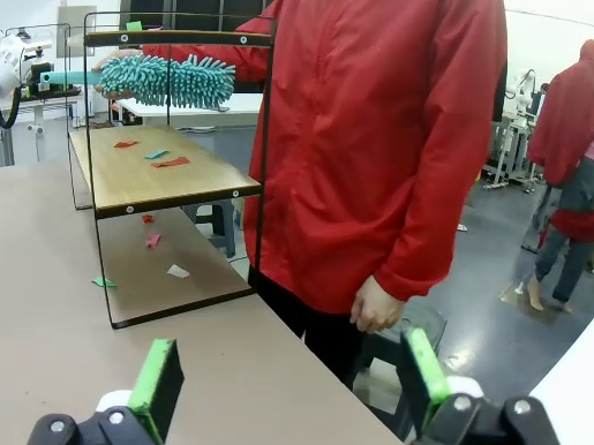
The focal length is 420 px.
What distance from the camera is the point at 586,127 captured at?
169.1 cm

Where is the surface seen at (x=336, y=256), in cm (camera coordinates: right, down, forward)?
(5.8, 5.0, 61.3)

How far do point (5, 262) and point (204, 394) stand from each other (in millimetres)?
425

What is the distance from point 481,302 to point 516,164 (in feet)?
10.249

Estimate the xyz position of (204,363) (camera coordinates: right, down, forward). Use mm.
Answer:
(-103, 159, 441)

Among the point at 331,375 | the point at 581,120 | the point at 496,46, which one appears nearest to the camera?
the point at 331,375

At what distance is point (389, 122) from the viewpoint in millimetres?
538

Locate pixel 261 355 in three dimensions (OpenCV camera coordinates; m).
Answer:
(-0.040, 0.155, 0.464)

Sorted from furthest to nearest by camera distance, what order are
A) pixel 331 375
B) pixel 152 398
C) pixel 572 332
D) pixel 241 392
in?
pixel 572 332 > pixel 331 375 > pixel 241 392 > pixel 152 398

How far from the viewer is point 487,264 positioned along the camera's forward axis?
252.1 cm

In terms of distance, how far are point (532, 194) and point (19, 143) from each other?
15.707ft

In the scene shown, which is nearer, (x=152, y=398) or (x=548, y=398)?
(x=152, y=398)

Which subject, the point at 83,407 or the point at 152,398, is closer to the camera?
the point at 152,398

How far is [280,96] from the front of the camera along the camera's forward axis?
64.9 cm

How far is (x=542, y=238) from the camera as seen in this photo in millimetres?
2084

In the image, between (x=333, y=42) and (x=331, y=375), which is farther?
(x=333, y=42)

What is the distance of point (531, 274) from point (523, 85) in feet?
10.124

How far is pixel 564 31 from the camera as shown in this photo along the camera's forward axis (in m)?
4.343

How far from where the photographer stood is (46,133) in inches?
83.69

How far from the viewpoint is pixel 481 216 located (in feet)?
10.985

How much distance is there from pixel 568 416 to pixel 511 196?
160.48 inches

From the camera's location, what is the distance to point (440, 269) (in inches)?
21.64

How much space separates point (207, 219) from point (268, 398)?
2.147 meters
